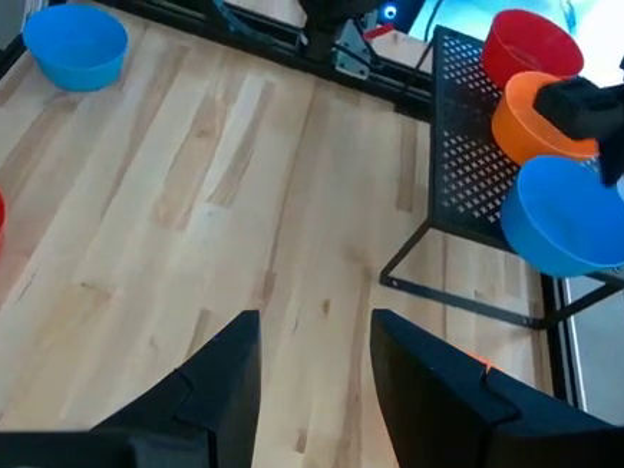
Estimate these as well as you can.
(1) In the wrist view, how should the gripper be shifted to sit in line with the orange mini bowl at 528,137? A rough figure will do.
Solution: 0.23 m to the right, 0.00 m up
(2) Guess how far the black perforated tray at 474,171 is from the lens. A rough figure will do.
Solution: 0.47 m
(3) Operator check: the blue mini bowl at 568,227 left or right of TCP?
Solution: right
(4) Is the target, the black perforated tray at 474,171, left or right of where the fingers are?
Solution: right
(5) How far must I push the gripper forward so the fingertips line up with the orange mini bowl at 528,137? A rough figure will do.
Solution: 0.37 m
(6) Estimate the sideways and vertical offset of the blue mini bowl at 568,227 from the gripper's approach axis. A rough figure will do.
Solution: 0.27 m to the right, 0.08 m down
